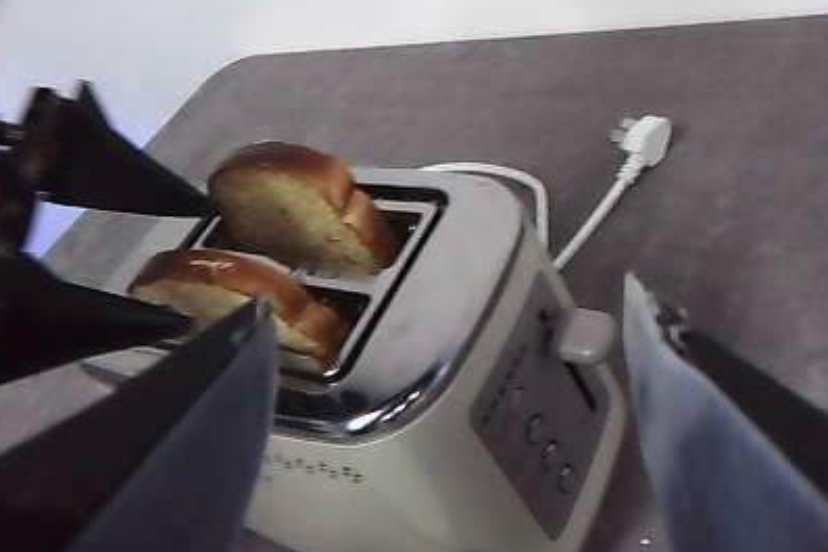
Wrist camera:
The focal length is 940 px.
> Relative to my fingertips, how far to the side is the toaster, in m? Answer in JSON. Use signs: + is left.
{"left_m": -0.003}
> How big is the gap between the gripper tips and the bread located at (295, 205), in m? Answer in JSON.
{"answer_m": 0.356}
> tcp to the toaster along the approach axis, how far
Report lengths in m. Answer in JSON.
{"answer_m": 0.210}
